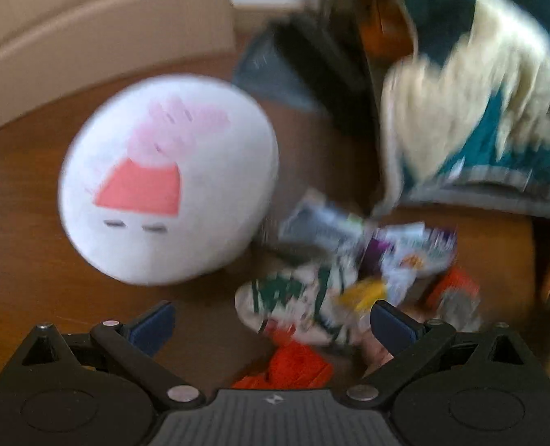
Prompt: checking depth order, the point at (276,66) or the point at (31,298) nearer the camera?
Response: The point at (31,298)

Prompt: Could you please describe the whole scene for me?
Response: Several crumpled, colourful wrappers or packets lie in a loose pile on a brown floor, next to a round white object with a pink cartoon character on it. Two dark gripper fingers reach in from the bottom corners, and a light-edged object with a teal and white pattern is at the upper right. The picture is somewhat blurry.

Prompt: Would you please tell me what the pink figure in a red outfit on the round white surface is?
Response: A cartoon pig, resembling Peppa Pig.

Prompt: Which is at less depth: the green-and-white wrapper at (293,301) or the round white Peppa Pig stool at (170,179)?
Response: The round white Peppa Pig stool

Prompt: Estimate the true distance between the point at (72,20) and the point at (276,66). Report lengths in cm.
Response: 45.0 cm

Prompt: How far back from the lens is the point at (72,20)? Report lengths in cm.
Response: 40.7 cm

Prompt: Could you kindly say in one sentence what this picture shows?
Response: It shows a gripper's two dark fingers above a brown floor scattered with colourful crumpled packets, beside a round white object with a cartoon print.

